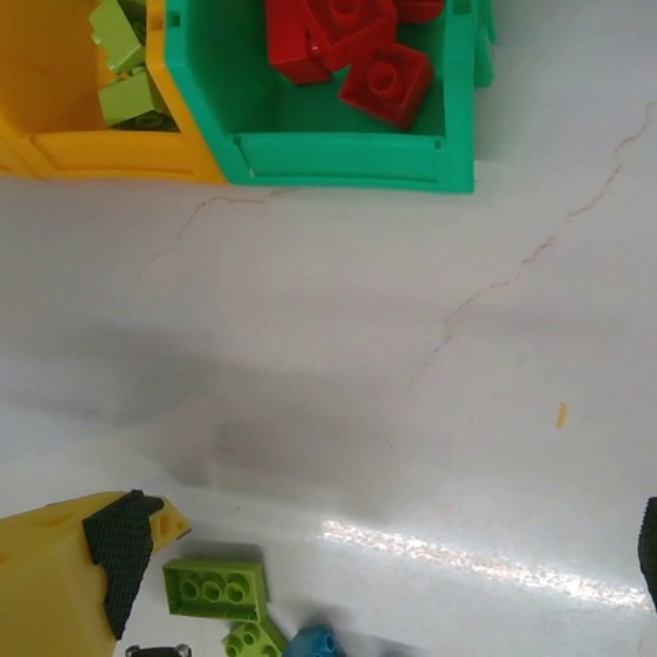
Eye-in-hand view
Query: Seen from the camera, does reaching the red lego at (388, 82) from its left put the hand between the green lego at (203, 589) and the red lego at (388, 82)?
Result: yes
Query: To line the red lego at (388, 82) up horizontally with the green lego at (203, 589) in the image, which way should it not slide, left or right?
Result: right
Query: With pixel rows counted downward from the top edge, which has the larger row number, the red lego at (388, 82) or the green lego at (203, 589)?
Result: the green lego
